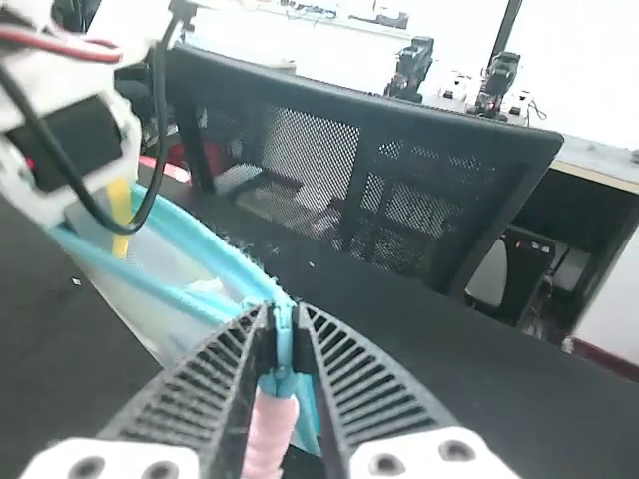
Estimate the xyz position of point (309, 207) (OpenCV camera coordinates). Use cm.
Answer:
(-0.7, -3.6, 58.2)

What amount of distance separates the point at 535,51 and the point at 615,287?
786mm

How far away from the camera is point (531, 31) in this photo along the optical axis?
4.780 feet

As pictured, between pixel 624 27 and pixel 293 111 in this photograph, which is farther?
pixel 624 27

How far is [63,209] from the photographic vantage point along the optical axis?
15.8 cm

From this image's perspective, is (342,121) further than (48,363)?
Yes

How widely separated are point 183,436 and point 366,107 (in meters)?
0.429

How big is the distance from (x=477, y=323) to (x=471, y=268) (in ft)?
0.297

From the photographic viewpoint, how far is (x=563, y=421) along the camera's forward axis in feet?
1.161

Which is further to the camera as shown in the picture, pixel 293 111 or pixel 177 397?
pixel 293 111

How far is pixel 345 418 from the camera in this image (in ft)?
0.279

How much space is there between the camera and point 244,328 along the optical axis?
116mm

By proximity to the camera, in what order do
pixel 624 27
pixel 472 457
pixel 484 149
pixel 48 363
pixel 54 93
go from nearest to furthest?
pixel 472 457, pixel 54 93, pixel 48 363, pixel 484 149, pixel 624 27

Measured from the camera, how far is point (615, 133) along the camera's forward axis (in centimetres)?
147.8

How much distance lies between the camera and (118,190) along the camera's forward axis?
0.558ft

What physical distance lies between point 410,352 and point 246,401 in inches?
12.70

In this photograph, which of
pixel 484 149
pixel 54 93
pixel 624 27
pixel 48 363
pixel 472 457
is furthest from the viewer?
pixel 624 27

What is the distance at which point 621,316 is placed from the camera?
124.0 cm

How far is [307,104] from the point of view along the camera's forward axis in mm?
489

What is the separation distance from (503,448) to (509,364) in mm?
93

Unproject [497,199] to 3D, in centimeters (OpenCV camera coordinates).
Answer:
(18.6, -3.6, 46.1)

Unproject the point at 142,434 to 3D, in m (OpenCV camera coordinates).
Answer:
(-0.029, 0.034, 0.077)

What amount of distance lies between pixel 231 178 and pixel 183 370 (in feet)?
1.733
